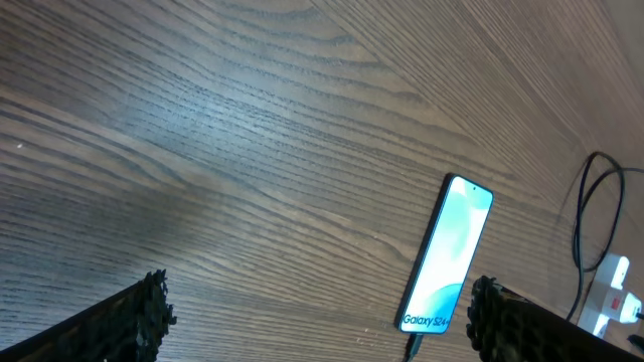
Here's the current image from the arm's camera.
How far to the left or right of where the gripper is pointing is the phone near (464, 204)? Roughly is fine. Write numbers in words.
right: one hundred thirty-seven millimetres
Please estimate how far the phone lies ahead of the gripper tips along its pointing axis. Roughly is fine. Write numbers in words.
two hundred three millimetres
